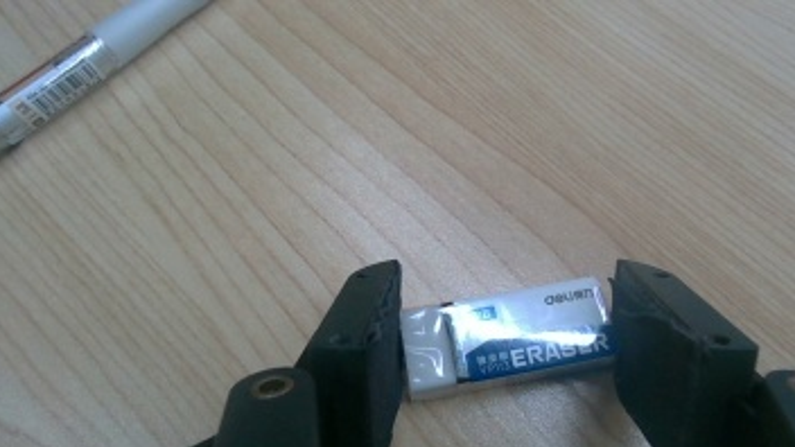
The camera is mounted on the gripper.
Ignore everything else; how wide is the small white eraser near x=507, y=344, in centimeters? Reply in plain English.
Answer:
The true width of the small white eraser near x=507, y=344 is 1.5 cm.
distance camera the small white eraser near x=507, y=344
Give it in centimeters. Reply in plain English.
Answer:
The distance between the lens and the small white eraser near x=507, y=344 is 8.5 cm.
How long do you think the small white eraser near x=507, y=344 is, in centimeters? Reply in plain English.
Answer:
The longest visible dimension of the small white eraser near x=507, y=344 is 3.7 cm.
